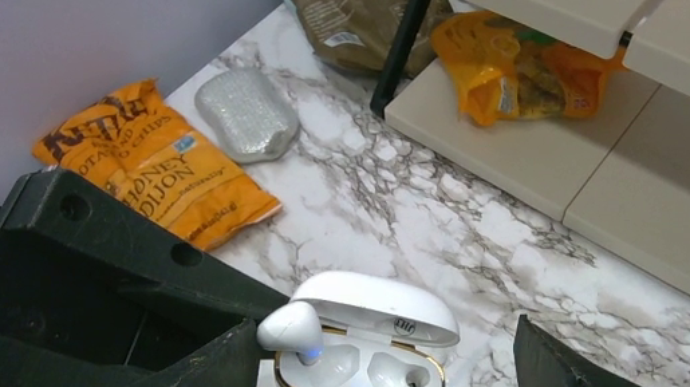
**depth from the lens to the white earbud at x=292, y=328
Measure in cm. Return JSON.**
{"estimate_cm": 15}

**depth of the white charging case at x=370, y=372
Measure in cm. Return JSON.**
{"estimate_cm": 16}

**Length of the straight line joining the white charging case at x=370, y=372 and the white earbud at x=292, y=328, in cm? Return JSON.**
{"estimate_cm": 3}

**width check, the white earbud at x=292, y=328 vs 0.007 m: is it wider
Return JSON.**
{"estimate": true}

